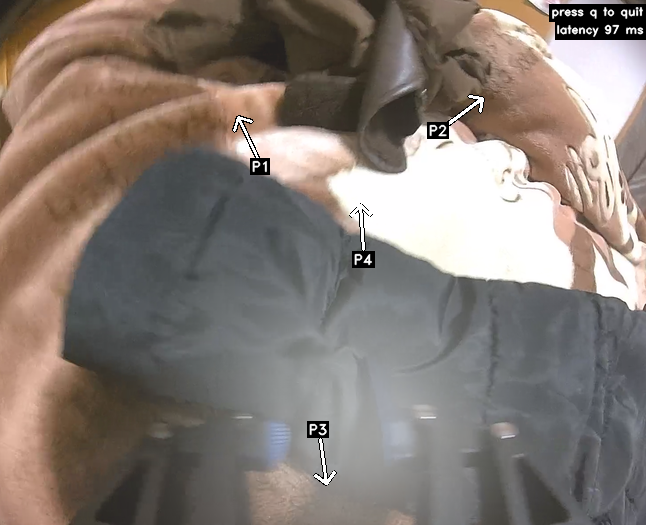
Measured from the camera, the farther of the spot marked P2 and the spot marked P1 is the spot marked P2.
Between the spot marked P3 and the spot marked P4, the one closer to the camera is the spot marked P3.
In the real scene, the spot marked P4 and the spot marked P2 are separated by 0.374 m, point to point.
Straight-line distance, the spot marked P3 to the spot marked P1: 0.277 m.
